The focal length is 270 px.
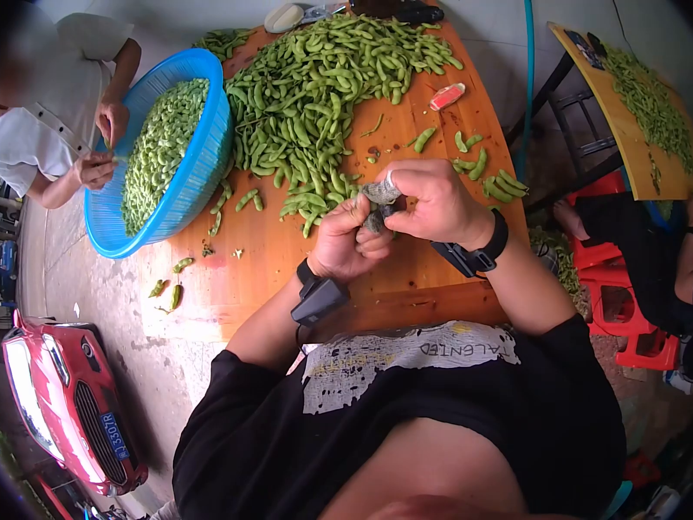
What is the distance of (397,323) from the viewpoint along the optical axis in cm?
37.3

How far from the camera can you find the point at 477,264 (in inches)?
10.56

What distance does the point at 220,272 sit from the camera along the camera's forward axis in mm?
436

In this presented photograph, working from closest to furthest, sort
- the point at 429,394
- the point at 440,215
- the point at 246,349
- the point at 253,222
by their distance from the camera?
the point at 429,394 < the point at 440,215 < the point at 246,349 < the point at 253,222

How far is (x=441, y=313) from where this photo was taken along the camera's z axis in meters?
0.36

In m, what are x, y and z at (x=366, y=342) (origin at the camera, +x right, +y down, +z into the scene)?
(0.022, 0.093, 0.289)

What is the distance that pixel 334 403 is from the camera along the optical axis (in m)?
0.22

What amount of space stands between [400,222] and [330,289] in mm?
102

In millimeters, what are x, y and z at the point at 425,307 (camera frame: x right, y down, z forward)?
(114, 69, 371)

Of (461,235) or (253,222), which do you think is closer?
(461,235)

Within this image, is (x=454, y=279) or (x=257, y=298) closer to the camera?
(x=454, y=279)

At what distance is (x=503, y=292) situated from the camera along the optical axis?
11.36 inches

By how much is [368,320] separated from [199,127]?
36.5 cm

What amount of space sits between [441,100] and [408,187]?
0.28 metres

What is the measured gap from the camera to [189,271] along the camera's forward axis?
1.485 feet

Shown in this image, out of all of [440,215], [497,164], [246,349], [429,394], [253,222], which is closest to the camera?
[429,394]

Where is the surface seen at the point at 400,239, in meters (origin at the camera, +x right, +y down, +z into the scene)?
(0.079, -0.030, 0.384)

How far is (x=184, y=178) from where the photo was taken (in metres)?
0.30

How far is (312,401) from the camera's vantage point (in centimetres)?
22.5

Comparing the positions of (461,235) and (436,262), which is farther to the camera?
(436,262)

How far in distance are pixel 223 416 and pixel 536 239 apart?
1087 millimetres

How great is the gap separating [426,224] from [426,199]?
1.08 inches

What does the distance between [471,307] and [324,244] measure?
0.23 m
